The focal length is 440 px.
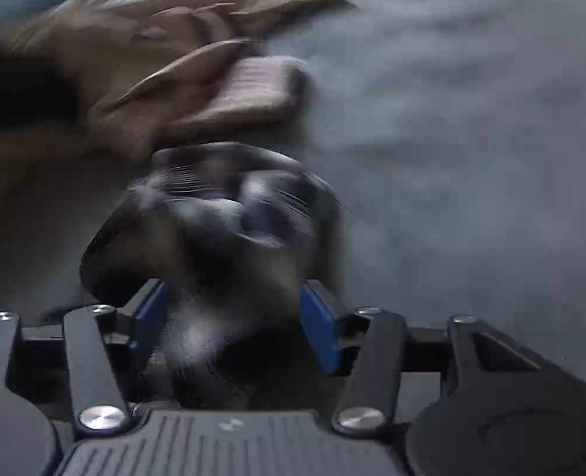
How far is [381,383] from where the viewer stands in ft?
0.242

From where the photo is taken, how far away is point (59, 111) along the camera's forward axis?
1.372 ft

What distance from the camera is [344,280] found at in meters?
0.242

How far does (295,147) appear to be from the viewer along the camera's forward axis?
1.169 feet

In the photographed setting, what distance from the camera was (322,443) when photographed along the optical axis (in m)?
0.058

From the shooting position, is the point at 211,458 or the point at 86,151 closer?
the point at 211,458

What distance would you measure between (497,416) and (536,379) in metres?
0.015

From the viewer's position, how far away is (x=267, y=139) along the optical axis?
1.202ft

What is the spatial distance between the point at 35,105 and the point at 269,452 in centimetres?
48.3

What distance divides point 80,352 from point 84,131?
1.333 ft

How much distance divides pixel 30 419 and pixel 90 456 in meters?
0.012

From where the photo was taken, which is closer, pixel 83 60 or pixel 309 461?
pixel 309 461

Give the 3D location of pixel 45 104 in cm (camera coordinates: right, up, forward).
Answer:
(-27.1, 14.7, 41.3)

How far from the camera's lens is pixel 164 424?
0.194ft

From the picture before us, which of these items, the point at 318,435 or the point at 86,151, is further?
the point at 86,151

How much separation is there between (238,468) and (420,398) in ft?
0.424

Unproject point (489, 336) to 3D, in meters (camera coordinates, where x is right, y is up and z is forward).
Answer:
(0.043, -0.021, 0.088)

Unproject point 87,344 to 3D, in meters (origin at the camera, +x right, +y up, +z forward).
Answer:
(-0.041, -0.022, 0.081)

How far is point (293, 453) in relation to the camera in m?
0.056

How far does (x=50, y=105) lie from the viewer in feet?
1.361

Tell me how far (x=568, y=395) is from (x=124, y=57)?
1.772ft
